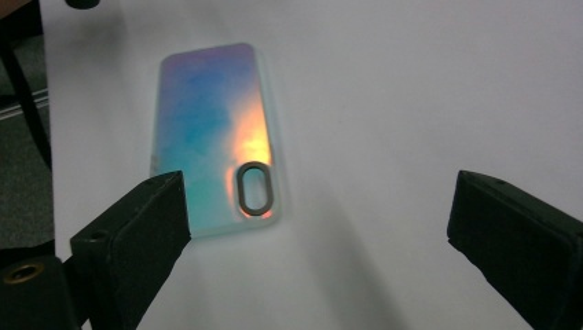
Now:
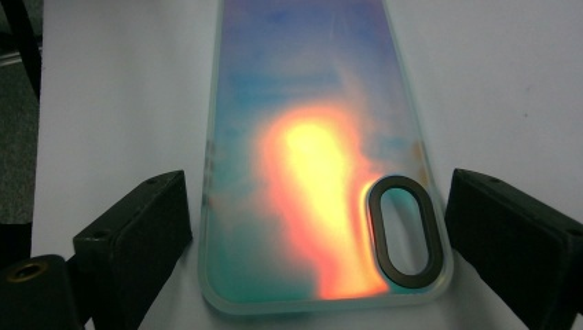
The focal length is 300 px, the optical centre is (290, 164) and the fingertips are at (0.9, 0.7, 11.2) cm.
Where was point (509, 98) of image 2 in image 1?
[332, 112]
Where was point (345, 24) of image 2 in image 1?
[233, 80]
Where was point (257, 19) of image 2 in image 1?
[183, 80]
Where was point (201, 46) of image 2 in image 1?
[149, 100]
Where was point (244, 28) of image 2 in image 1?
[174, 88]
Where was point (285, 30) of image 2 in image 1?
[200, 85]
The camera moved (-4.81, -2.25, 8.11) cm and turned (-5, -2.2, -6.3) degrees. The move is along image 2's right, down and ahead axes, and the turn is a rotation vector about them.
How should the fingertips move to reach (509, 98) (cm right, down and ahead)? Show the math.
Match in image 1: (332, 112)
Lens distortion: small
With the camera's turn undone = (332, 112) rotated by (5, 2.2, 6.3) degrees = (352, 90)
Disparity in x = 352 - 509 = -157 px
Pixels from centre = 352 - 290 = 62 px
Depth = (focal length · move right - pixels from centre · move ahead) / disparity = (300 · (-4.81) - 62 · 8.11) / (-157) = (-1443 - 502.82) / (-157) = -1945.82 / (-157) = 12.4 cm
Right of the camera = (x - centre x) · depth / focal length = (509 - 290) · 12.4 / 300 = 9.1 cm
Down from the camera = (y - centre y) · depth / focal length = (98 - 164) · 12.4 / 300 = -2.7 cm
From the fingertips = (right, down, depth) - fingertips = (9.1, -2.7, 12.4) - (0.9, 0.7, 11.2) = (8.2, -3.4, 1.2) cm
Between the fingers? no
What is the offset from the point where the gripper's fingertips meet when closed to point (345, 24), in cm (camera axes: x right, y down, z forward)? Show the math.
Match in image 1: (233, 80)
Lens distortion: small
With the camera's turn undone = (233, 80) rotated by (5, 2.2, 6.3) degrees = (255, 46)
Disparity in x = 255 - 345 = -90 px
Pixels from centre = 255 - 290 = -35 px
Depth = (focal length · move right - pixels from centre · move ahead) / disparity = (300 · (-4.81) - (-35) · 8.11) / (-90) = (-1443 - (-283.85)) / (-90) = -1159.15 / (-90) = 12.9 cm
Right of the camera = (x - centre x) · depth / focal length = (345 - 290) · 12.9 / 300 = 2.4 cm
Down from the camera = (y - centre y) · depth / focal length = (24 - 164) · 12.9 / 300 = -6.0 cm
From the fingertips = (right, down, depth) - fingertips = (2.4, -6.0, 12.9) - (0.9, 0.7, 11.2) = (1.5, -6.7, 1.7) cm
Between the fingers? no
